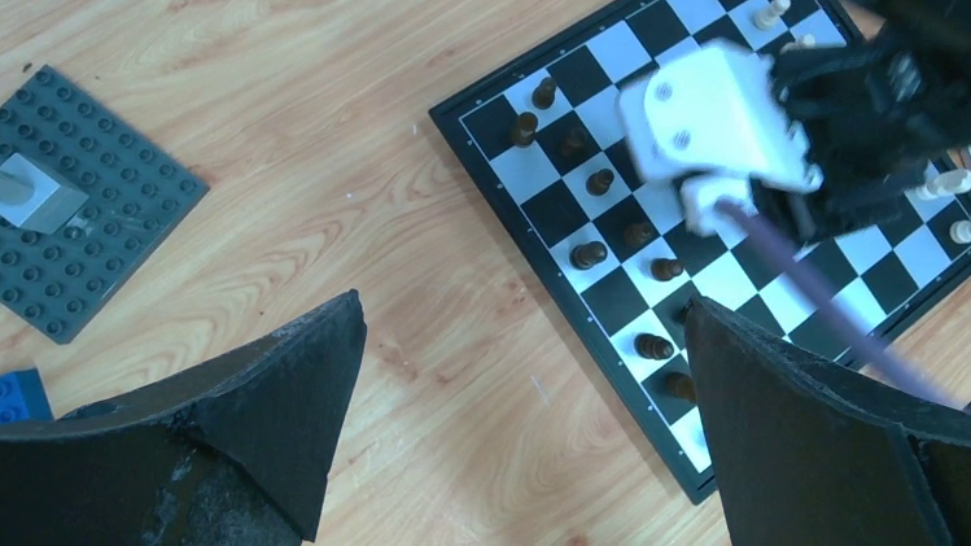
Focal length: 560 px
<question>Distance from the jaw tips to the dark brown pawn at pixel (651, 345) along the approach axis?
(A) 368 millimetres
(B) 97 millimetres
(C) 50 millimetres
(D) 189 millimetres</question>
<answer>B</answer>
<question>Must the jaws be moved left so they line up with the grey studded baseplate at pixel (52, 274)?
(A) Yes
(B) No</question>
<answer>A</answer>
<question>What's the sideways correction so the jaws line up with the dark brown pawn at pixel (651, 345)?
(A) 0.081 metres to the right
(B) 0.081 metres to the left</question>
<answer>A</answer>
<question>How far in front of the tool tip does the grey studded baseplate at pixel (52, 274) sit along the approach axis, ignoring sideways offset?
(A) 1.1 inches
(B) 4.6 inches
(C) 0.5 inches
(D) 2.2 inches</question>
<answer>B</answer>
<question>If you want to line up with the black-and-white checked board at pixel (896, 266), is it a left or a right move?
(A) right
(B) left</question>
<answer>A</answer>
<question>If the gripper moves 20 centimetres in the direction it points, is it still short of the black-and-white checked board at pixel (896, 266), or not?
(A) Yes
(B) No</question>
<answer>B</answer>
